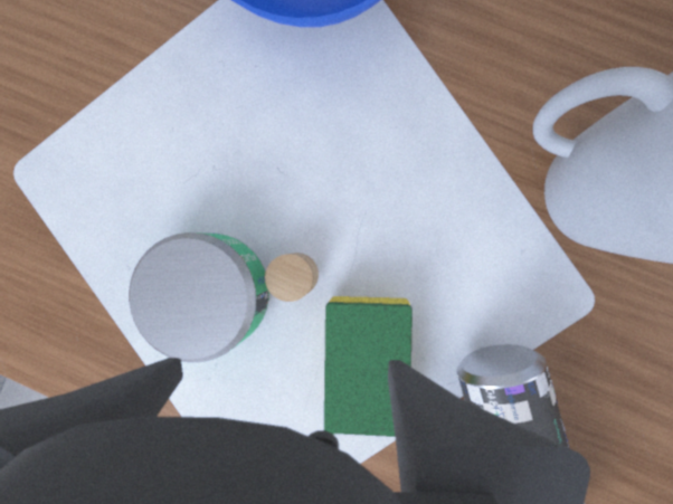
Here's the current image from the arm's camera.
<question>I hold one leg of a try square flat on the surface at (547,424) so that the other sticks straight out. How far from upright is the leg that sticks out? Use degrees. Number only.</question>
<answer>24</answer>
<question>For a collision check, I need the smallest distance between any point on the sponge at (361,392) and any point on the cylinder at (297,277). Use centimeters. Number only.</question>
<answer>1.4</answer>
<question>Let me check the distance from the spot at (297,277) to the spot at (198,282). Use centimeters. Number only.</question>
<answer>6.2</answer>
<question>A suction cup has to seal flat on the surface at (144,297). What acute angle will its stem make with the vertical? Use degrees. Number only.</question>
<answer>0</answer>
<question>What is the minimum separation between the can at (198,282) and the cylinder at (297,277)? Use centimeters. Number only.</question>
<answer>0.5</answer>
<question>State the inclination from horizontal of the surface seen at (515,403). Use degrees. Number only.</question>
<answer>7</answer>
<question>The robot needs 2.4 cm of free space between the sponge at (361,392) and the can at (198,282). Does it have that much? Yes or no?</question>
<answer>yes</answer>
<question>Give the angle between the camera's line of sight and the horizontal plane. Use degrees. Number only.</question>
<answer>83</answer>
